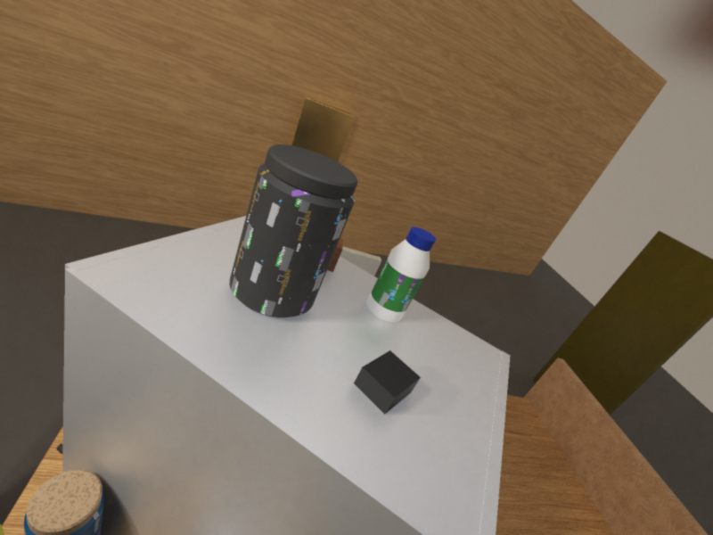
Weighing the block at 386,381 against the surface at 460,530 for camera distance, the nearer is the surface at 460,530.
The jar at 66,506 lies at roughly 37 centimetres from the camera.
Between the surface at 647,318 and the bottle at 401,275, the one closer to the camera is the bottle at 401,275.
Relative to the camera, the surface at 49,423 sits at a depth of 134 centimetres.
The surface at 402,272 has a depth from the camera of 40 centimetres.
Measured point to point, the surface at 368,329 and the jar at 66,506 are 35 centimetres apart.
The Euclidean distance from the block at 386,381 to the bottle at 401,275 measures 13 centimetres.
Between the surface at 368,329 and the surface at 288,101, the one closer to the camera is the surface at 368,329.
